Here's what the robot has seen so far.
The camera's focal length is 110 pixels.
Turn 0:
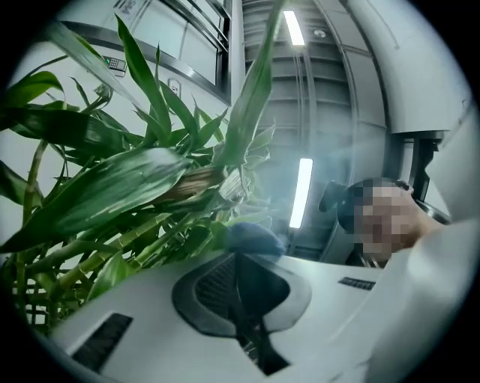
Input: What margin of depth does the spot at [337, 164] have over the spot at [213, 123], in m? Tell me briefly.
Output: Around 1.34 m deeper.
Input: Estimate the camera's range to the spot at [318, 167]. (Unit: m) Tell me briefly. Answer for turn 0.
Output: Estimated at 1.75 m.
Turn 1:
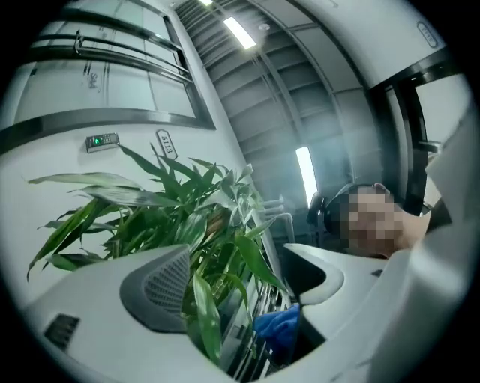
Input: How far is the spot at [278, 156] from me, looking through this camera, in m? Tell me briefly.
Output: The camera is 2.04 m from the spot at [278, 156].
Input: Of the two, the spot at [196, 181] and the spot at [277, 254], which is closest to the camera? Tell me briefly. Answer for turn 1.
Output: Looks like the spot at [196, 181].
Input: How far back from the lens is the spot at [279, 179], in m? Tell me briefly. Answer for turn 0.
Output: The camera is 2.09 m from the spot at [279, 179].
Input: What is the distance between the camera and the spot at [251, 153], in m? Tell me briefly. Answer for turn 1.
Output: That's 2.19 m.
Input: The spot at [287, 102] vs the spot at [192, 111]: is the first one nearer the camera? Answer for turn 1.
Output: no
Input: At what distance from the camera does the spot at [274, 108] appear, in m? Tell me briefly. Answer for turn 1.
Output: It's 1.74 m away.
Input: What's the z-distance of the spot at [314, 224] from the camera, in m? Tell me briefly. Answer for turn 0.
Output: It's roughly 2.05 m from the lens.
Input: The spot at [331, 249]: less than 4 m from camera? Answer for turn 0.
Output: yes
